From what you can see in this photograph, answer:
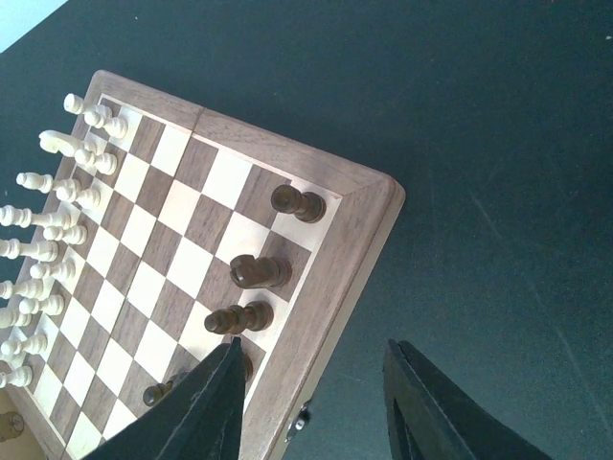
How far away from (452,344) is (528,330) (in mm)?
34

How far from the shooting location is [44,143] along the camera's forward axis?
27.5cm

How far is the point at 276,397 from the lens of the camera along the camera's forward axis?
0.656 feet

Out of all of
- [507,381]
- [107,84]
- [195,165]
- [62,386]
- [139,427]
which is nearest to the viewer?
[139,427]

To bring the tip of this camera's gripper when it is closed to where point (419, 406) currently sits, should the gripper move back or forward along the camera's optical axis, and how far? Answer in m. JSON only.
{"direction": "back", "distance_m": 0.029}

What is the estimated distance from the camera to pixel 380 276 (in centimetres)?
20.6

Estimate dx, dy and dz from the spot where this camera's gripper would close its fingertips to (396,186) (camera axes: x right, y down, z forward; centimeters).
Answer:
(4.4, -5.6, 9.2)

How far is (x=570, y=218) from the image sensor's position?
168 mm

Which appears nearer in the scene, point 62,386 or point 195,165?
point 195,165

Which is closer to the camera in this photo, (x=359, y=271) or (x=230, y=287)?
(x=359, y=271)

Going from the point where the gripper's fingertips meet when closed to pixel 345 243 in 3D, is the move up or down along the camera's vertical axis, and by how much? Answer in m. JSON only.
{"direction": "up", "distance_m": 0.027}

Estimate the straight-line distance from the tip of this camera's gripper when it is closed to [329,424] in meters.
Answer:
0.137

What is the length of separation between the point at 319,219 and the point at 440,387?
13.9 centimetres

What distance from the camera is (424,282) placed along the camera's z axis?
0.195 meters

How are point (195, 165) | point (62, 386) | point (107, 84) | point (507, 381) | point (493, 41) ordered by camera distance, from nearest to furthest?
point (507, 381) → point (493, 41) → point (195, 165) → point (62, 386) → point (107, 84)

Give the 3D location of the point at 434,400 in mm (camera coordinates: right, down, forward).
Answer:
(22, 28, 62)

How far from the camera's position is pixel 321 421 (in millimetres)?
212

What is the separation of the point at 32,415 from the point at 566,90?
0.426 metres

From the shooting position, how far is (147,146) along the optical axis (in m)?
0.273

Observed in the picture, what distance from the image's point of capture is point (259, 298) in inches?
8.34

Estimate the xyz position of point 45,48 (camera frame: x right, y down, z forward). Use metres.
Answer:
(-0.293, -0.208, 0.422)

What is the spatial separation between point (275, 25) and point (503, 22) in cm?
14.7

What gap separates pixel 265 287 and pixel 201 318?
0.063 metres

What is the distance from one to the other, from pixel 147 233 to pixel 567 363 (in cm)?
25.1

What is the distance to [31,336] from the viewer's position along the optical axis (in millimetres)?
305

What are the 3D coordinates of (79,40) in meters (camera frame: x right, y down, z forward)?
(-0.234, -0.199, 0.388)
